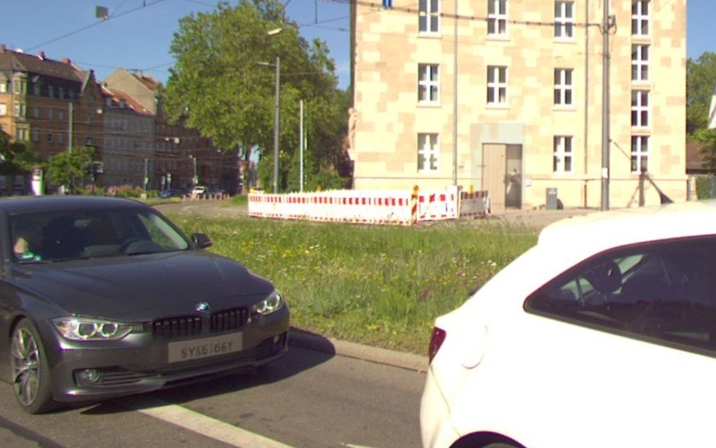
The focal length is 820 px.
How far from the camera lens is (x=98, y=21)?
72.4 feet

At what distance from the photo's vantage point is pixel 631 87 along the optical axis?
40.4 meters

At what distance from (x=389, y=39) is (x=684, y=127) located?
1595 centimetres

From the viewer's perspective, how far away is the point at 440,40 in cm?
4170

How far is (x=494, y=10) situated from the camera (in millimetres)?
41870

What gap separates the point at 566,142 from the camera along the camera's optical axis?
4523 cm

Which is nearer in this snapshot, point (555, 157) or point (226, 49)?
point (555, 157)

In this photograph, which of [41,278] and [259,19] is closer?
[41,278]

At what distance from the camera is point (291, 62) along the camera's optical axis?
70.7 meters

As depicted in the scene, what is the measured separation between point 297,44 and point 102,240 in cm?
6323

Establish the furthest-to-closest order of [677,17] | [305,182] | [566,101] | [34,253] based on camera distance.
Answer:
[305,182] > [566,101] > [677,17] > [34,253]

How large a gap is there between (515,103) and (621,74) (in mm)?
5684

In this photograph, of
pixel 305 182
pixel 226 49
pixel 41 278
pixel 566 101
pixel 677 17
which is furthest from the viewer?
pixel 226 49

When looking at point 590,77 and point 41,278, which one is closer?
point 41,278

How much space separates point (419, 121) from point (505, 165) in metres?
5.03

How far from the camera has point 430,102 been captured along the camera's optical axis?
42.2 meters

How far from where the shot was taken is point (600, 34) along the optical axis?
1585 inches

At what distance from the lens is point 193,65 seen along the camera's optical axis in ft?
218

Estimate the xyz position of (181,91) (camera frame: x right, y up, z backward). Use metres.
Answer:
(-12.88, 9.69, -63.56)

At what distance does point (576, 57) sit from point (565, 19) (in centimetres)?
299

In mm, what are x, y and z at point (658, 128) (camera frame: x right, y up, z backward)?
(15546, 4788, -40553)

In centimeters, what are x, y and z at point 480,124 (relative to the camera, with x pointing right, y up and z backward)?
(635, 500, -4186)

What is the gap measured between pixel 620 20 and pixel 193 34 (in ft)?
135
